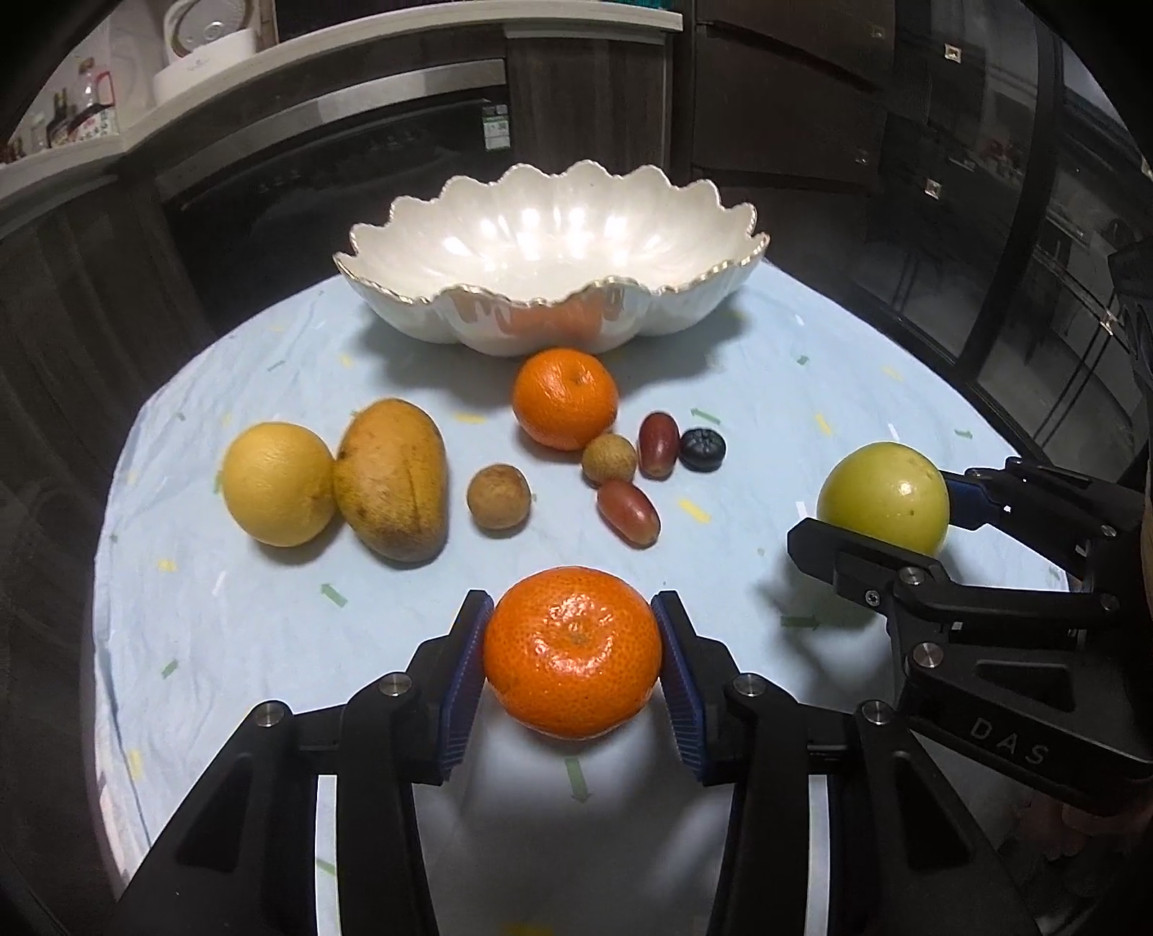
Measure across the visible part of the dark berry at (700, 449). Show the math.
True span ≈ 2.1 cm
Endpoints: (679, 449), (726, 449)
Span in the image = 726 − 679 = 47 px
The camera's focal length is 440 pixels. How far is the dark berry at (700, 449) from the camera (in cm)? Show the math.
Depth = focal length × true span / span in the image = 440 × 2.1 / 47 = 19.7 cm
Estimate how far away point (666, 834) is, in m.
0.103
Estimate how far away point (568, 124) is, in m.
0.585
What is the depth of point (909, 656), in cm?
6.6
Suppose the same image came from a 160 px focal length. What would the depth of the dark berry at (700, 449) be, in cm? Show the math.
Depth = focal length × true span / span in the image = 160 × 2.1 / 47 = 7.1 cm
